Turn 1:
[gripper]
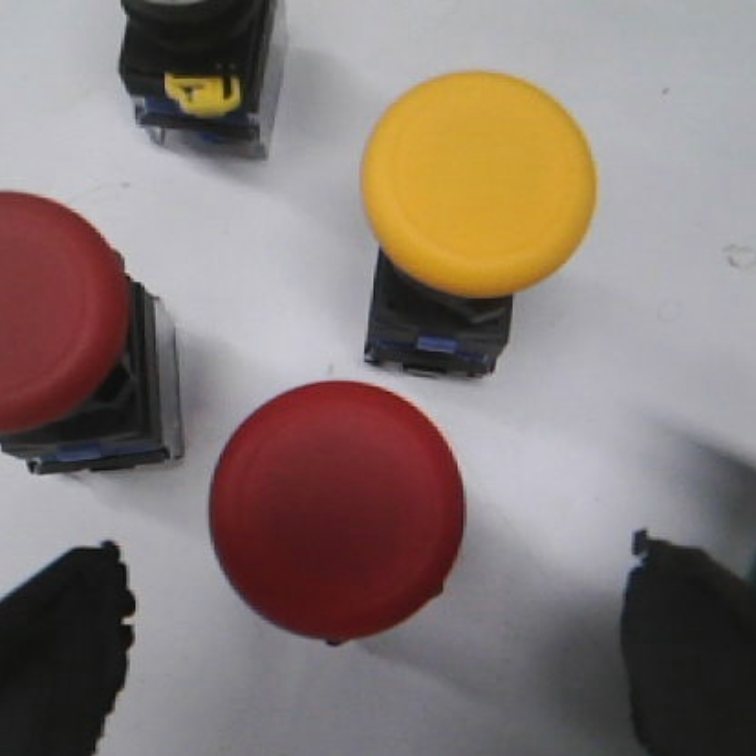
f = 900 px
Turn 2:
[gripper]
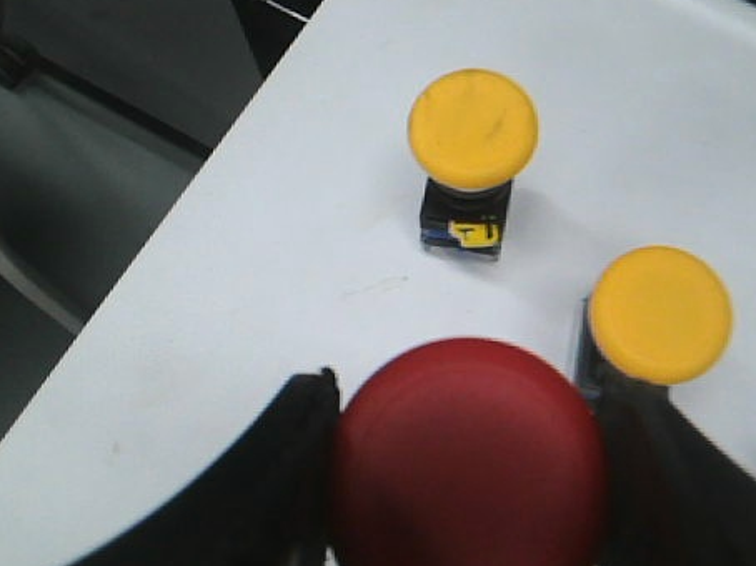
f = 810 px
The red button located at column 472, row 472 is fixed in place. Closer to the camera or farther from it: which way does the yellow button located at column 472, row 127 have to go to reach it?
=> closer
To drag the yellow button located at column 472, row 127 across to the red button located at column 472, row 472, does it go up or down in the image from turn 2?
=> down
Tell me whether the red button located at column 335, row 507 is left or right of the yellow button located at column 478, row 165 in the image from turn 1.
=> left
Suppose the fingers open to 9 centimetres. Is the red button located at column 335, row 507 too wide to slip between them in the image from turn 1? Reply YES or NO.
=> NO
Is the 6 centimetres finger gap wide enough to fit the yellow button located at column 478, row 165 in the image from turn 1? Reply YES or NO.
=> YES
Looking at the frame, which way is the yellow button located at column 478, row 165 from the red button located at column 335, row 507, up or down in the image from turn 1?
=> up
